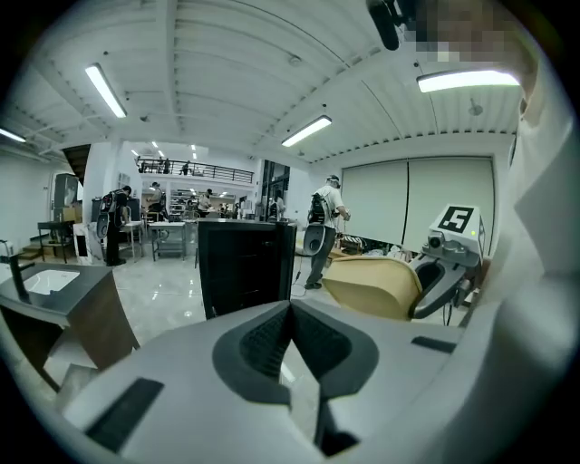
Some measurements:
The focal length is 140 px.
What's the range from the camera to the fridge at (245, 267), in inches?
26 in
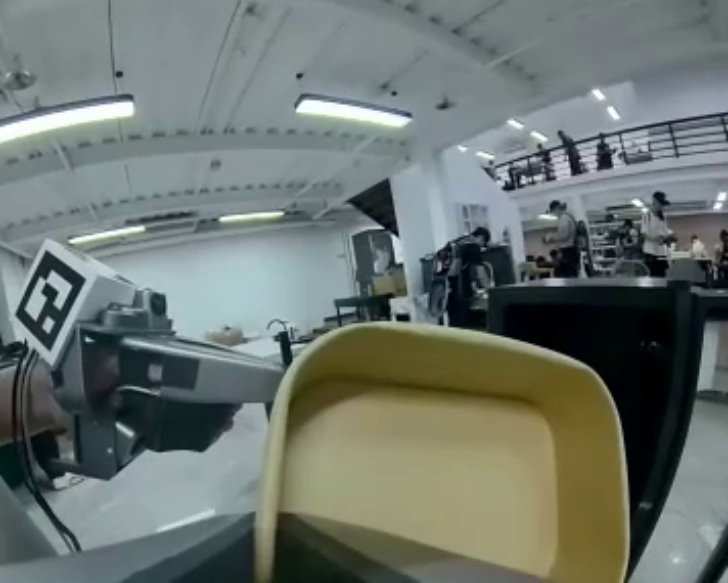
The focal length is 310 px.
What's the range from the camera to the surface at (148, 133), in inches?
98 in
